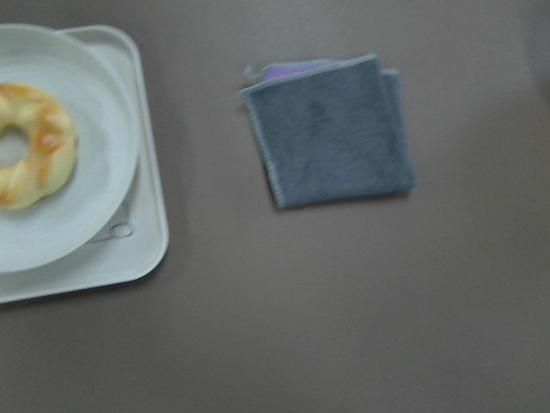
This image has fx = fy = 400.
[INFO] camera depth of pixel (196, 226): 0.34 meters
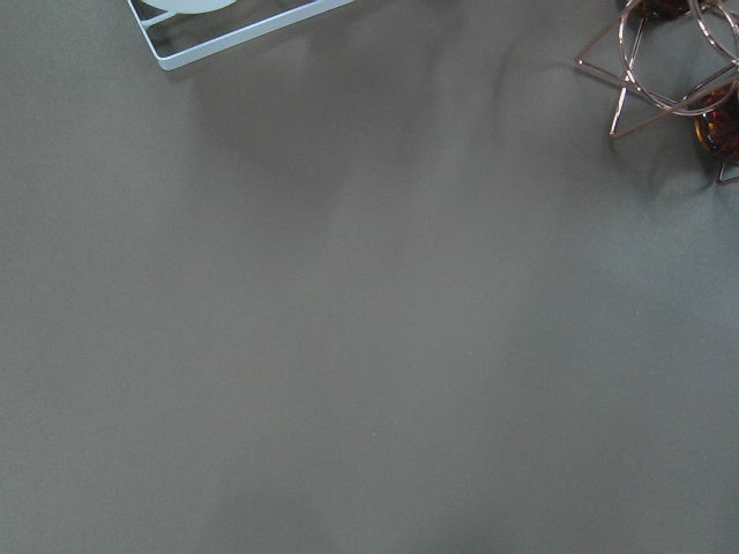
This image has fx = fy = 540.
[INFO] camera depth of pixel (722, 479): 0.36 meters
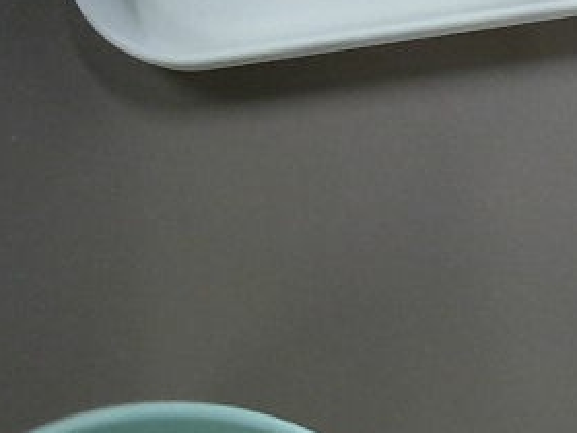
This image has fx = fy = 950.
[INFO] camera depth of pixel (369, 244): 0.25 meters
